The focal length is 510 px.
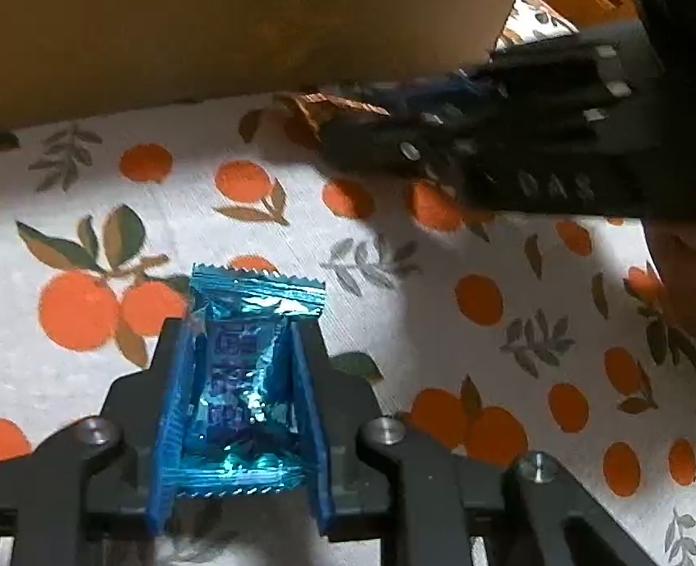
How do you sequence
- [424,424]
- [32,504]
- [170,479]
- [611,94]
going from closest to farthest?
1. [32,504]
2. [170,479]
3. [611,94]
4. [424,424]

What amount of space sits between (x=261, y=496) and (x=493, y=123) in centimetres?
11.5

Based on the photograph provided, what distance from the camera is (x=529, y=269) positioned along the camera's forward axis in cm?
19.4

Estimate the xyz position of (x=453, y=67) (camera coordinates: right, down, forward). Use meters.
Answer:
(0.062, -0.114, 0.256)

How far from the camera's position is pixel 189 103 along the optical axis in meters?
0.19

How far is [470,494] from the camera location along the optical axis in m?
0.08

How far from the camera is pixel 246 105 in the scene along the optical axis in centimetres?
20.0

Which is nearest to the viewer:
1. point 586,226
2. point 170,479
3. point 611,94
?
point 170,479

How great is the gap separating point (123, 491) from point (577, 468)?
0.466 feet

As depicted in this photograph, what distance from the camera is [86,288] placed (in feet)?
0.44

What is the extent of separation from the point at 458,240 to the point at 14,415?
160 mm

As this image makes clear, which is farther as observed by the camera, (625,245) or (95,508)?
(625,245)

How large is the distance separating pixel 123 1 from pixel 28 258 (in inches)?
3.58

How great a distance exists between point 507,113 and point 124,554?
151 mm

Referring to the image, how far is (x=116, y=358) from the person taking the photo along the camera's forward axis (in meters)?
0.13

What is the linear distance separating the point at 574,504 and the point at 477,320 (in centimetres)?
10.7

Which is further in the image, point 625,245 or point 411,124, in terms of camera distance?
point 625,245

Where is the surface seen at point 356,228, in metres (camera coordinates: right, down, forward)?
(0.003, -0.019, 0.179)

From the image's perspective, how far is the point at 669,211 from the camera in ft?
0.34

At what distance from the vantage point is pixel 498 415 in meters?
0.15

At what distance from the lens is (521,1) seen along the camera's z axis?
0.39 m

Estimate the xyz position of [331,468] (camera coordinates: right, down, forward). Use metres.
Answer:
(-0.002, 0.030, 0.078)

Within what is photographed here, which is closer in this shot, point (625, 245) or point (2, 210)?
point (2, 210)
